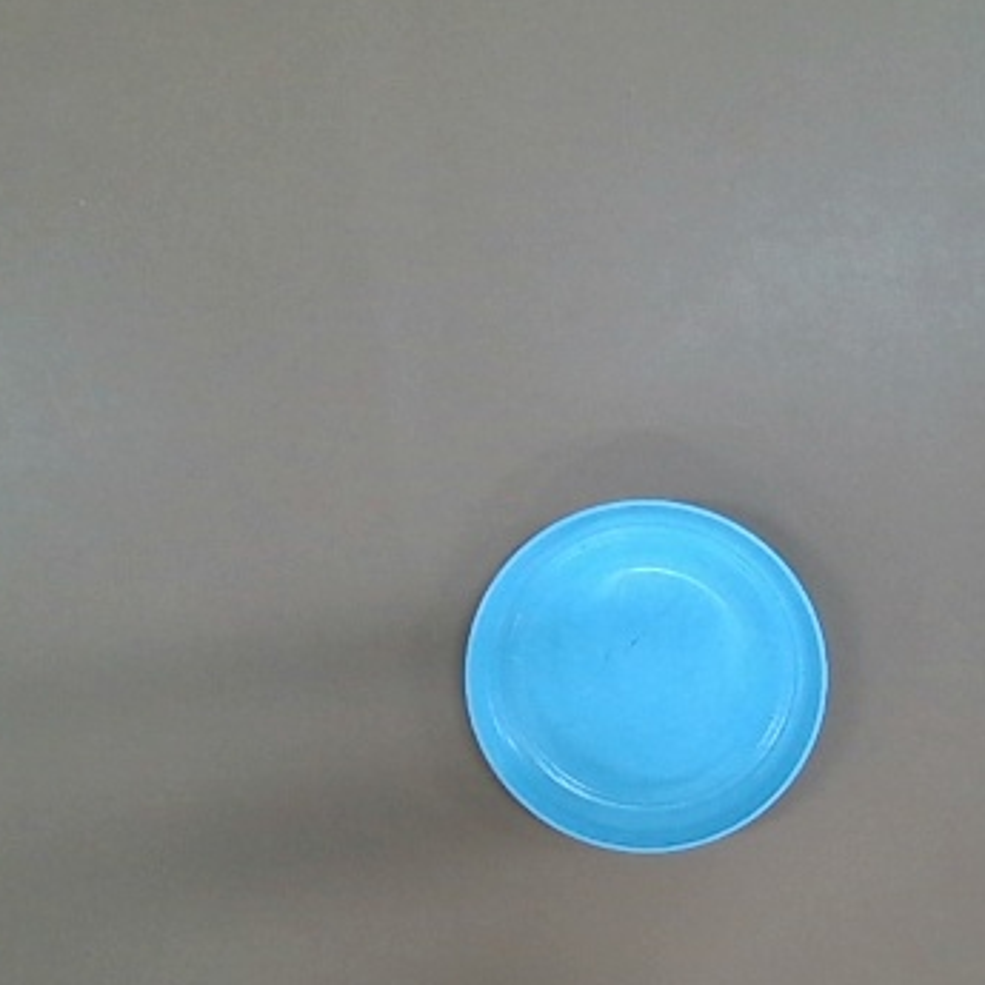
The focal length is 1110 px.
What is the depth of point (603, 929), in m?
0.654
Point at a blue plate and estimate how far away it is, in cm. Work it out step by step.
Position in the image: (646, 655)
Endpoints: (520, 550), (772, 802)
Size in the image = √((772 - 520)² + (802 - 550)²) = 356 px
Real size ≈ 19.7 cm
Distance = focal length · real size / size in the image = 1110 · 19.7 / 356 = 61.4 cm
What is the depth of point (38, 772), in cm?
64.6
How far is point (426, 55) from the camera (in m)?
0.571
